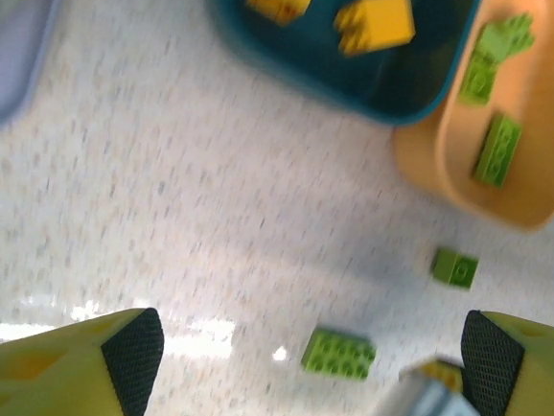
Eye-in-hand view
the small green square brick seen at (454, 268) camera distance - 33.6 centimetres
width (the long green brick seen at (337, 355)) - 3.4 centimetres
the small green square brick seen at (454, 268)_width - 3.9 centimetres
line length the small green square brick seen at (454, 268) to the yellow brick seen at (376, 22) - 22.1 centimetres
the yellow brick seen at (376, 22) distance from lens - 24.9 centimetres
the long green brick seen at (337, 355)–the teal bin seen at (395, 86) distance - 21.4 centimetres
